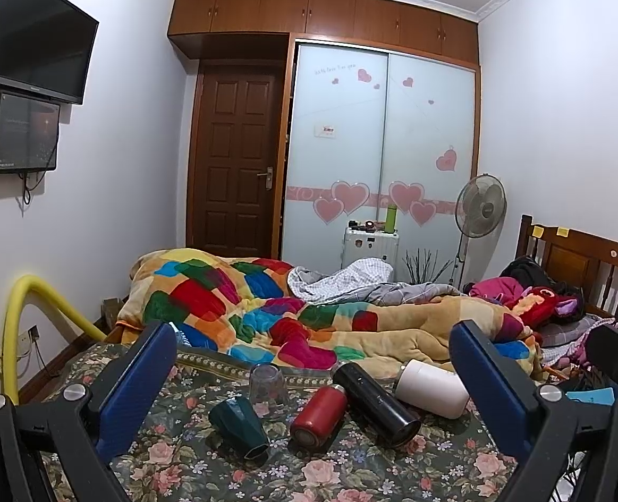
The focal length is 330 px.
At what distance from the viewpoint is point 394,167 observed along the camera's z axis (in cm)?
233.0

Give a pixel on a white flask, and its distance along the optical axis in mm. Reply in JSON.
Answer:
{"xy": [432, 389], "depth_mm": 506}

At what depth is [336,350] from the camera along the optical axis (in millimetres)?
904

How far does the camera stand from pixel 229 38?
2.156 meters

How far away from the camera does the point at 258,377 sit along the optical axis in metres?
0.511

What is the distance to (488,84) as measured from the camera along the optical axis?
2.038 m

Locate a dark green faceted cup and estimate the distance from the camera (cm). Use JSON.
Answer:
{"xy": [239, 427], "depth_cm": 42.0}

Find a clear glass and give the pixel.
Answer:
[268, 385]

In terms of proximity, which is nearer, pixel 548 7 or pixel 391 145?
pixel 548 7

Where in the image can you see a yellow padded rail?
(11, 331)

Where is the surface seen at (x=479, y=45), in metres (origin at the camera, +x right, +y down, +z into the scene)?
(1.442, -1.710, 2.083)

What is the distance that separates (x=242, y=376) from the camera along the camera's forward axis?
0.742 m

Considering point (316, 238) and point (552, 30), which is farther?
point (316, 238)

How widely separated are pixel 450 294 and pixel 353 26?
2094 millimetres

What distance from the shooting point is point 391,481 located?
15.02 inches

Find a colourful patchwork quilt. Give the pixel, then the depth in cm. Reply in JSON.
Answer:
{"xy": [291, 313], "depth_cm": 105.7}

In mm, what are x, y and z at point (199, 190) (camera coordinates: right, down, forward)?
(-1038, -556, 2925)

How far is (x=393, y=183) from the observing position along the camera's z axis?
7.726 ft

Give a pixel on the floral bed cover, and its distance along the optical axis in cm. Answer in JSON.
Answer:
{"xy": [302, 499], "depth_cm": 35.1}

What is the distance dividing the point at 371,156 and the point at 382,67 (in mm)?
720

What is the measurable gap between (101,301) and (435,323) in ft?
5.892

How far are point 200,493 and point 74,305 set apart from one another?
1.494 metres

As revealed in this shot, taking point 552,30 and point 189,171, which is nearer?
point 552,30
